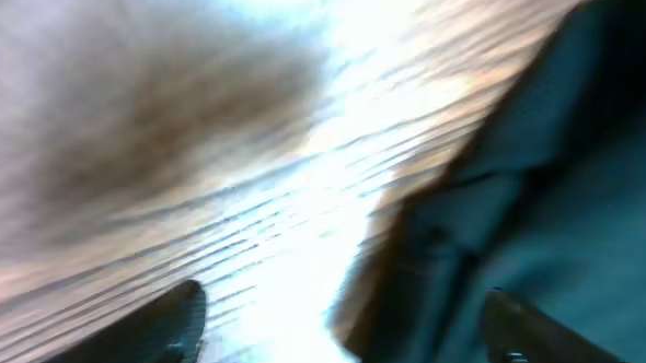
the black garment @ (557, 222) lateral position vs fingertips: right 87 millimeters
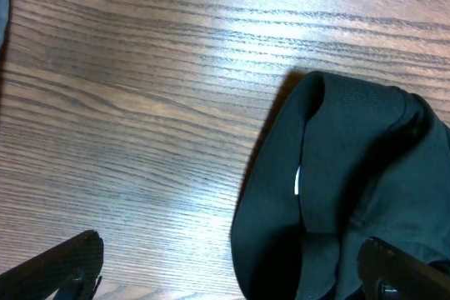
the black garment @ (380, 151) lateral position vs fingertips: right 105 millimeters
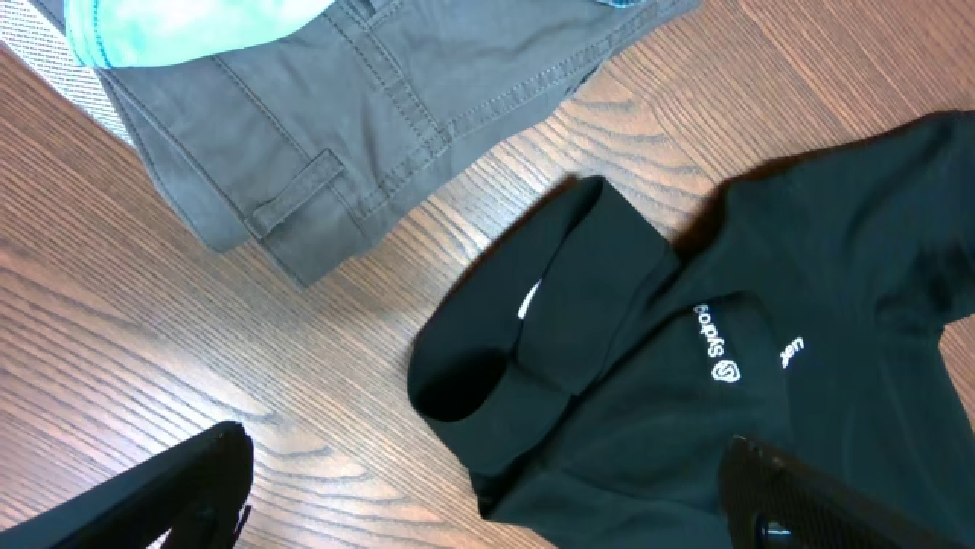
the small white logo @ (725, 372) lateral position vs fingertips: right 149 millimeters
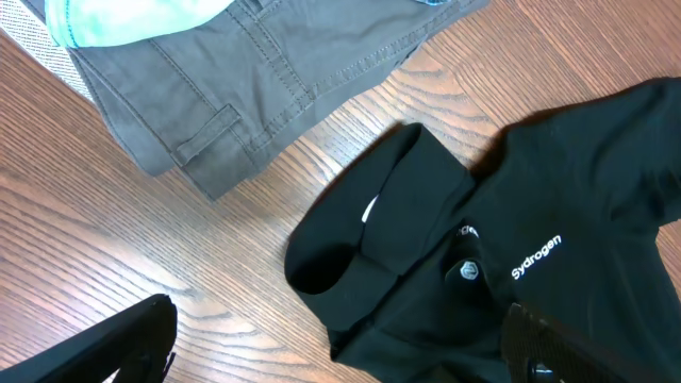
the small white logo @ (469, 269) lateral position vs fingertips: right 114 millimeters
